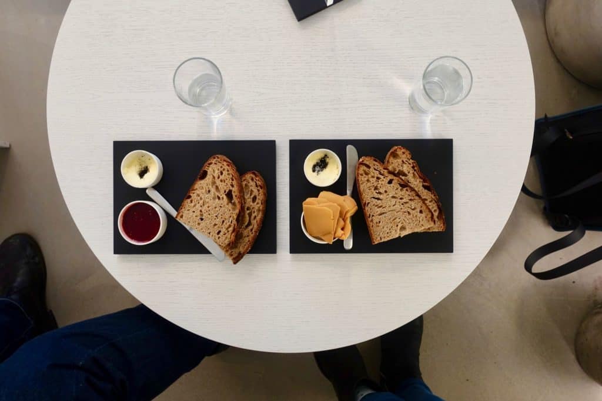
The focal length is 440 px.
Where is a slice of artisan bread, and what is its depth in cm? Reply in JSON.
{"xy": [250, 214], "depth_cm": 72.9}
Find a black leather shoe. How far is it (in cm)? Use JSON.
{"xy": [401, 354], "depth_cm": 111.0}
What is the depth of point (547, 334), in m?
1.177
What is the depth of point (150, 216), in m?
0.730
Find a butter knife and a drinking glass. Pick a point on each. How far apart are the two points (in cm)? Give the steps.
Butter knife: pixel (350, 184), depth ≈ 73.8 cm
Drinking glass: pixel (442, 85), depth ≈ 75.3 cm
Offset in the image plane ≈ 23.6 cm
Depth offset = 75.3 - 73.8 = 1.5 cm
Total distance = √(offset in the image plane² + depth offset²) = √(23.6² + 1.5²) = 23.6 cm
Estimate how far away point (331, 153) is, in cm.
72.5
